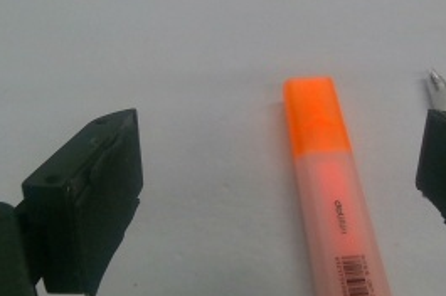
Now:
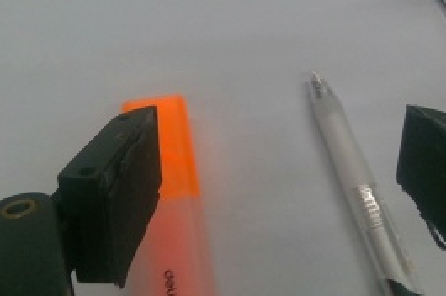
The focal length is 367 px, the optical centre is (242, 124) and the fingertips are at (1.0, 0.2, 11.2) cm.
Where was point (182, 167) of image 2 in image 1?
[336, 127]
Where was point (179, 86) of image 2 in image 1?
[323, 71]
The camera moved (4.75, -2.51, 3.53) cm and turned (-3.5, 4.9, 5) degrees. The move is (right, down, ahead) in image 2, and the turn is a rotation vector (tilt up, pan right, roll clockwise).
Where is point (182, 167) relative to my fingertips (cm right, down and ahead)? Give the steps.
Same point in image 1: (336, 127)
Lens distortion: small
With the camera's turn undone = (336, 127) rotated by (3.5, -4.9, -5) degrees = (302, 98)
Parallax in x = 302 - 182 = 120 px
Pixels from centre = 302 - 242 = 60 px
Depth = (focal length * move right - pixels from centre * move ahead) / parallax = (367 * 4.75 - 60 * 3.53) / 120 = (1743.25 - 211.8) / 120 = 1531.45 / 120 = 12.8 cm
Right of the camera = (x - centre x) * depth / focal length = (182 - 242) * 12.8 / 367 = -2.1 cm
Down from the camera = (y - centre y) * depth / focal length = (167 - 124) * 12.8 / 367 = 1.5 cm
Offset = (right, down, depth) - fingertips = (-2.1, 1.5, 12.8) - (1.0, 0.2, 11.2) = (-3.1, 1.3, 1.6) cm
Between the fingers? maybe
